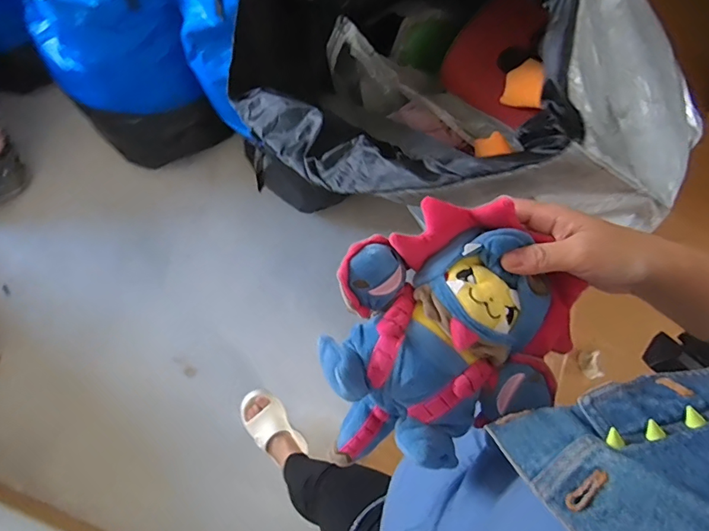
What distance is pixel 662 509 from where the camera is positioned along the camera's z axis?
211mm

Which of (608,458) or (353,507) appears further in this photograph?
(353,507)

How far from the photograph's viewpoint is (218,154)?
1574 millimetres

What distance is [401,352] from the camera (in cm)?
33.5

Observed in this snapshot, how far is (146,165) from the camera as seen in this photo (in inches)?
61.16

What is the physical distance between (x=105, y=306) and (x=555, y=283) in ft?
4.66

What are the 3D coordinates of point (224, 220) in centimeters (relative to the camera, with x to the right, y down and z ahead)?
(-42.3, -14.8, 153.3)

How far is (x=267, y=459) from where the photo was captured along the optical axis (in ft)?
4.55

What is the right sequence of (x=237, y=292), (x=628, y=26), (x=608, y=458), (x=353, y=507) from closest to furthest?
(x=608, y=458), (x=628, y=26), (x=353, y=507), (x=237, y=292)

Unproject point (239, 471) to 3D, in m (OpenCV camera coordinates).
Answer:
(-0.333, 0.599, 1.370)

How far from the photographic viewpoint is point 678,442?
0.774 ft

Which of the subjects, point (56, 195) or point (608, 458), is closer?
point (608, 458)

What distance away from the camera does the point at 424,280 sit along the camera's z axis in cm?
35.4

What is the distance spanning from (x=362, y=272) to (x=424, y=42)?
783 mm

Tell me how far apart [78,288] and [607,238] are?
5.066 ft

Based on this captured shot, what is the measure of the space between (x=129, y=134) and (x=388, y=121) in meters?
0.94

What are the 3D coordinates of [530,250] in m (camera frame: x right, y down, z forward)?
(0.129, -0.011, 0.348)

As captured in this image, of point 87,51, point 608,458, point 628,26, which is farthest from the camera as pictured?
point 87,51

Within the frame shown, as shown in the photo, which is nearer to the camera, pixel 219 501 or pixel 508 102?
pixel 508 102

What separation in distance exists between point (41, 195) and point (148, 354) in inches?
25.74

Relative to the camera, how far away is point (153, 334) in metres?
1.40

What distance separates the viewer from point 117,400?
4.527 feet

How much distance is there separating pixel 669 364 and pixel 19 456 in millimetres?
1575
